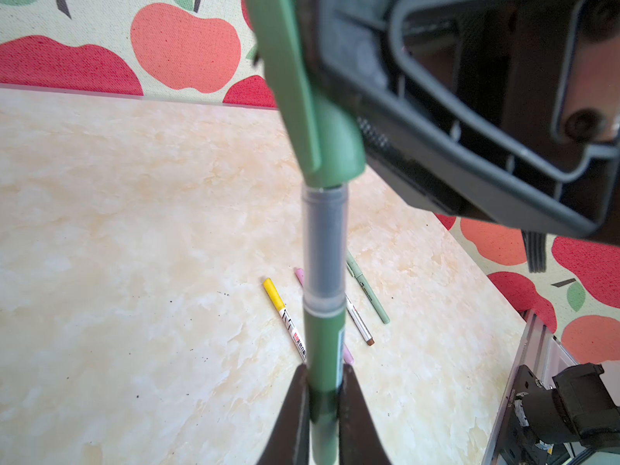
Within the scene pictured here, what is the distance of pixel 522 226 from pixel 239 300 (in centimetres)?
30.9

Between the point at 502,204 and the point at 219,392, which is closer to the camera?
the point at 502,204

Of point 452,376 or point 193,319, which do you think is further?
point 452,376

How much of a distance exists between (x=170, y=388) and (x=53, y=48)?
465 millimetres

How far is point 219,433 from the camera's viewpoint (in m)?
0.25

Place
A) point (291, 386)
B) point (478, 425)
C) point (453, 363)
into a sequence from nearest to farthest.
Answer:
1. point (291, 386)
2. point (478, 425)
3. point (453, 363)

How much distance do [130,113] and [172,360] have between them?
0.37 metres

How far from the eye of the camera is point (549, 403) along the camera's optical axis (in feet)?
1.22

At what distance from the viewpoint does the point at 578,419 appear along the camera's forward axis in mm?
332

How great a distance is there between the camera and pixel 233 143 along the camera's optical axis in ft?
1.62

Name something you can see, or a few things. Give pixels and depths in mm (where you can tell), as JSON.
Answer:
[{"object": "barrel", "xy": [321, 342], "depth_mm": 72}, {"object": "cap", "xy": [319, 120]}]

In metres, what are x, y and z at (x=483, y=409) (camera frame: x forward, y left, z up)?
(0.395, -0.270, -0.257)

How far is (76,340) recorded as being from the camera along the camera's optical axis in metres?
0.25

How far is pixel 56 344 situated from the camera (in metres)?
0.24

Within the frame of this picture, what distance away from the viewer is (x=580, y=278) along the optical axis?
21.84 inches

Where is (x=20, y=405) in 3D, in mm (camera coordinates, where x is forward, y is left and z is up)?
(212, 218, -123)

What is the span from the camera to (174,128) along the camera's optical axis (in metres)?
0.45

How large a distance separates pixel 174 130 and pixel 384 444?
523mm
